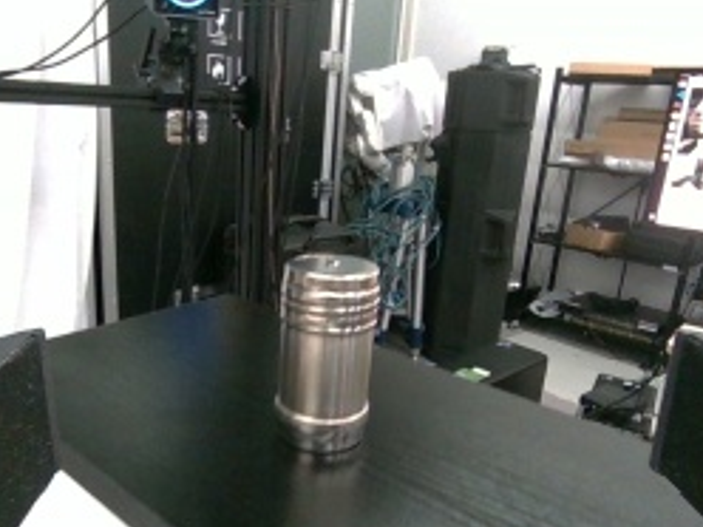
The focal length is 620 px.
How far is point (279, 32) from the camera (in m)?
1.324
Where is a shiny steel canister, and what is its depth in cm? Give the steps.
Location: (330, 281)
Endpoints: (278, 351), (369, 356)
Apparent size = √((369 - 278)² + (356 - 351)²) = 91 px
Real size ≈ 3.8 cm
Depth = focal length × real size / apparent size = 620 × 3.8 / 91 = 25.9 cm
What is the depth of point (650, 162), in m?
2.553
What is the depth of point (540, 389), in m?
1.833
